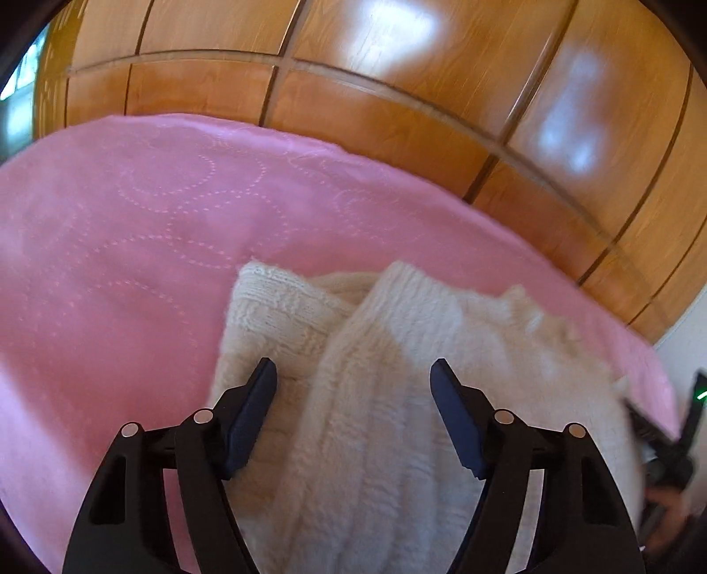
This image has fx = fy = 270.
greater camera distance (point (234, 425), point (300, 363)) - Point (300, 363)
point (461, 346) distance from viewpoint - 17.8 centimeters
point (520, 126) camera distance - 34.4 centimeters
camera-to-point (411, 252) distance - 26.3 centimeters
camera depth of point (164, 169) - 21.8 centimeters
